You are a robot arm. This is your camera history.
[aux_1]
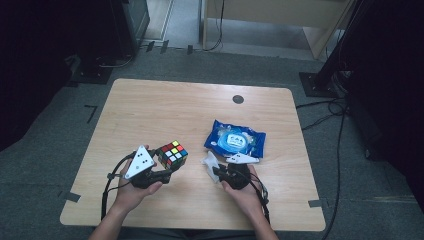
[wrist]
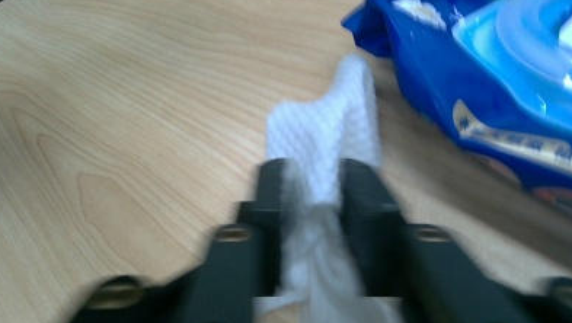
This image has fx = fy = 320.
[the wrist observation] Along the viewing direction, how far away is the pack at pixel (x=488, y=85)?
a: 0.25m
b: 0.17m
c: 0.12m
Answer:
c
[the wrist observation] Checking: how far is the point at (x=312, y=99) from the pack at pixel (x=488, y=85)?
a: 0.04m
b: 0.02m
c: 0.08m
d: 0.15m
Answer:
c
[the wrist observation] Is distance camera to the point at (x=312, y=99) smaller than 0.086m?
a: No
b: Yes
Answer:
a
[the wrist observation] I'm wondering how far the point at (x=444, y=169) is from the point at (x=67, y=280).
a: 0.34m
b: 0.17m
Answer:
b
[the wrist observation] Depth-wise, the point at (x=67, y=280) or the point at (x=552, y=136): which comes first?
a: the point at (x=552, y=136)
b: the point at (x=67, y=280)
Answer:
a
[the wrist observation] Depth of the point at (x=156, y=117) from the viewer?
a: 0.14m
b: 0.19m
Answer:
b
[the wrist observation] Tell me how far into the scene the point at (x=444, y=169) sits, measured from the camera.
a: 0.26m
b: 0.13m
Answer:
b
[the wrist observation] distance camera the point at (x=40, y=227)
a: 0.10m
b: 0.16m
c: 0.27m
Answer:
b
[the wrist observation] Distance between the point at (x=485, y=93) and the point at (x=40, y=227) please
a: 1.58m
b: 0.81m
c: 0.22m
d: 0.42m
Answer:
c
